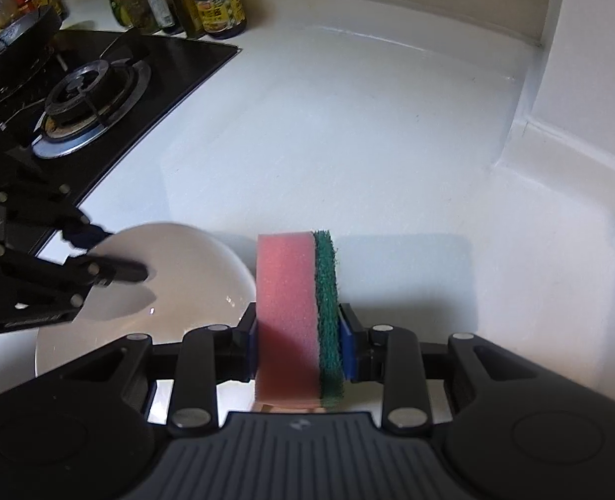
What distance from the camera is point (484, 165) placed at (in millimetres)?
280

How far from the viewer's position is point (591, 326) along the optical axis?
0.203m

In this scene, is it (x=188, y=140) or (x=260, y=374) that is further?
(x=188, y=140)

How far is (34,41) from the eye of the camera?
47.5 cm

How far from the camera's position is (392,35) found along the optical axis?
0.374m

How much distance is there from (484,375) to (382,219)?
20.9cm

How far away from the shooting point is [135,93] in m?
0.391

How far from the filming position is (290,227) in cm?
27.9

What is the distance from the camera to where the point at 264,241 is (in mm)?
139

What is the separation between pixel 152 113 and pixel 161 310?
0.238 metres

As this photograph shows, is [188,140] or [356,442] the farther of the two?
[188,140]

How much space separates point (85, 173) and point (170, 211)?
0.432ft

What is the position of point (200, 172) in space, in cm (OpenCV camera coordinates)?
(-9.4, -6.8, 32.1)

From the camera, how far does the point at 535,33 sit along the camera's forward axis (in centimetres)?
27.7

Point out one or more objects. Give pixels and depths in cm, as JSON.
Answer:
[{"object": "dark pan", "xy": [13, 46], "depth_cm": 43.4}, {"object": "round burner", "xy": [92, 96], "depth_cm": 36.2}]

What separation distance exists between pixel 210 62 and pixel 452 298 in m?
0.373

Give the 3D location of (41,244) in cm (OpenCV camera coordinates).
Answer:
(-26.3, -0.1, 30.7)

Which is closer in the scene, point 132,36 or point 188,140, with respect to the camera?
point 188,140
